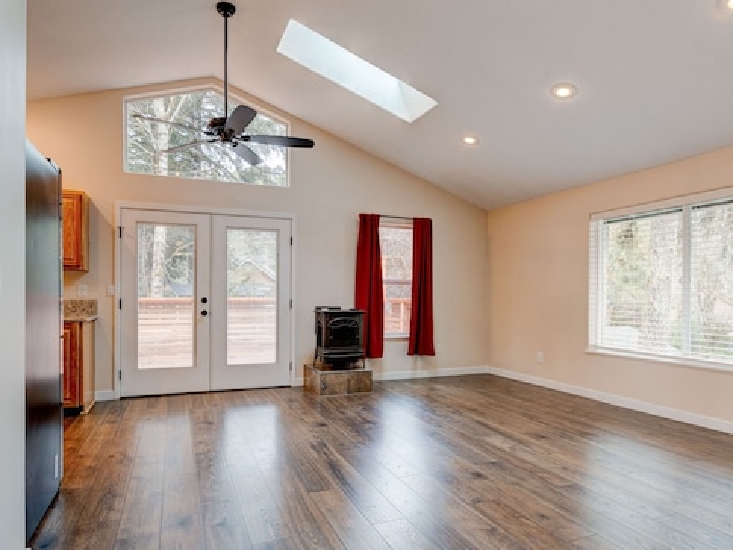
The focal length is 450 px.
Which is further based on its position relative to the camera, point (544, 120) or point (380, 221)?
point (380, 221)

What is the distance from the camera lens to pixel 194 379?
513 cm

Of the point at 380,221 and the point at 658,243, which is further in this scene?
the point at 380,221

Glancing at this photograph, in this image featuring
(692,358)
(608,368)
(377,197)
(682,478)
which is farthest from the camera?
(377,197)

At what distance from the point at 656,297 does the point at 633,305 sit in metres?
0.26

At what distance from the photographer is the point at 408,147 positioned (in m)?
5.61

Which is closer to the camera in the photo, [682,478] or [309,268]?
[682,478]

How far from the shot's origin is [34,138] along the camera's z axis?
472 cm

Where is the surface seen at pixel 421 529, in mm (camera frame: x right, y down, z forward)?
(276, 1272, 2201)

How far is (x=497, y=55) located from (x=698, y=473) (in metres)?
3.31

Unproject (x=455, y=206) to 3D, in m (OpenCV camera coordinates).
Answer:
(1.30, -0.99, 6.63)

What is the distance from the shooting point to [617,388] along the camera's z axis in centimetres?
479

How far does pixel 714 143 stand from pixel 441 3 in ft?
8.71

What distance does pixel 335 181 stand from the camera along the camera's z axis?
590cm

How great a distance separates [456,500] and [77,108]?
17.5 ft

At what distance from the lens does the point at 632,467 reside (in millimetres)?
3021

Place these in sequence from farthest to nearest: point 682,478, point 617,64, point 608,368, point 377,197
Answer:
1. point 377,197
2. point 608,368
3. point 617,64
4. point 682,478

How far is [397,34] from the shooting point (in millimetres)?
3684

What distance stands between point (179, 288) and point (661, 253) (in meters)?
5.13

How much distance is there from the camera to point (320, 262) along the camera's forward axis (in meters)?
5.79

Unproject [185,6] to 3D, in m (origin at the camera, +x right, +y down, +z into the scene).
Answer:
(-1.51, -2.23, 3.83)

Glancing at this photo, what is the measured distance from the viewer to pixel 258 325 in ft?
17.8

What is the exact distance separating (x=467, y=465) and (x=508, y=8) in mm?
3133
